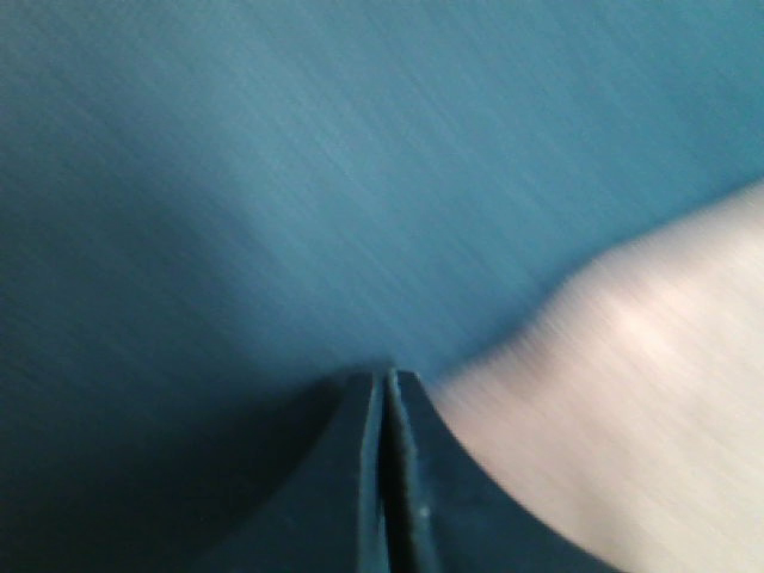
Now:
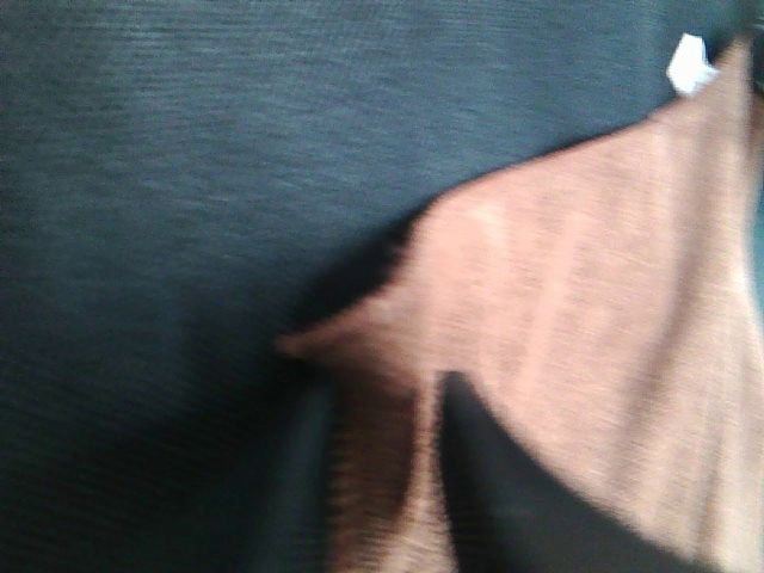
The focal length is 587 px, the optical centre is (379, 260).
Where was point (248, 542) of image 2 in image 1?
on the gripper
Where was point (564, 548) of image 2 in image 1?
on the gripper
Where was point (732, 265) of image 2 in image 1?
out of view
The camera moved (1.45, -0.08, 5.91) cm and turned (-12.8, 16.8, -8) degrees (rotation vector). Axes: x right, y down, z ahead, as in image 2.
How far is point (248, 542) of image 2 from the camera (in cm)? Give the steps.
In image 1: it moves with the camera, so can't triangulate
Depth: about 6.3 cm
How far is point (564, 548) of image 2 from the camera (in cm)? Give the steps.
In image 1: it moves with the camera, so can't triangulate
Depth: about 6.2 cm
